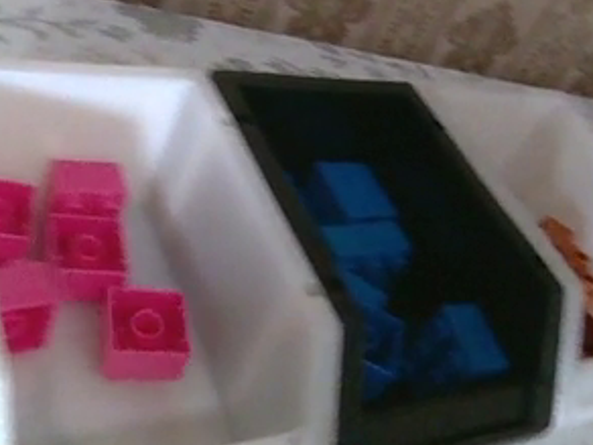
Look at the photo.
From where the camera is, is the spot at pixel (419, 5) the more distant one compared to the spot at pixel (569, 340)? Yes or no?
yes
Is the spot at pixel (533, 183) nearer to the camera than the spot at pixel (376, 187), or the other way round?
the spot at pixel (376, 187)
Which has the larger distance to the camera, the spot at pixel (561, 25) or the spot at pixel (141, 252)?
the spot at pixel (561, 25)
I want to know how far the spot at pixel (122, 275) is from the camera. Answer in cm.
about 32.1 cm
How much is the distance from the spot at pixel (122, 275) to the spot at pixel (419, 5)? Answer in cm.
about 36.6 cm
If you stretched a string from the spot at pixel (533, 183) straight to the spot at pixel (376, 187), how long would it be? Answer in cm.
about 12.9 cm
